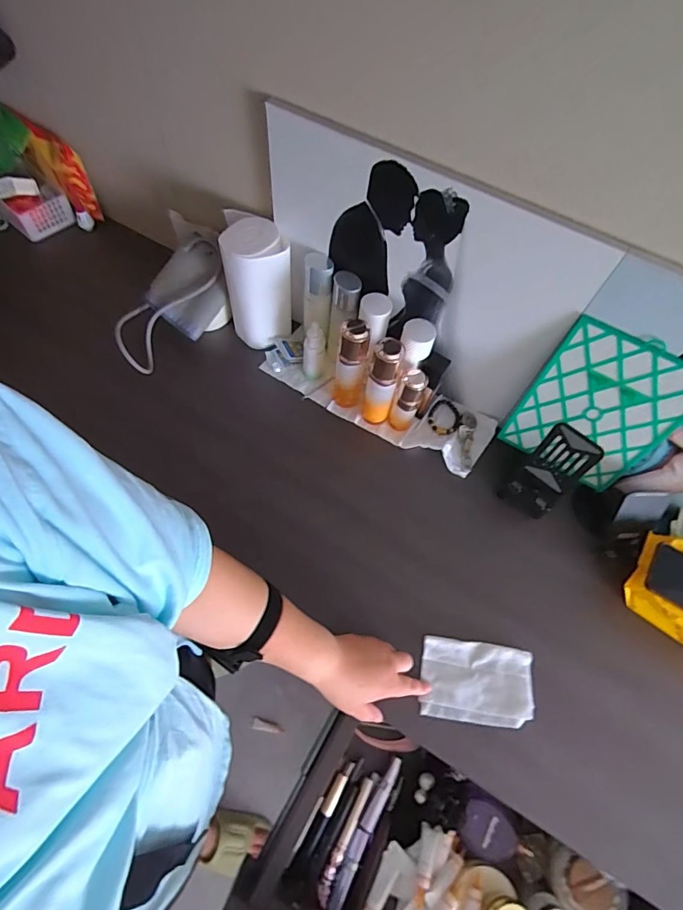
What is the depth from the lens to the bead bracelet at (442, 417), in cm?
75.1
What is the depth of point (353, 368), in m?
0.664
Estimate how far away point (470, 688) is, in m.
0.569
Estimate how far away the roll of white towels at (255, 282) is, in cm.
73.5
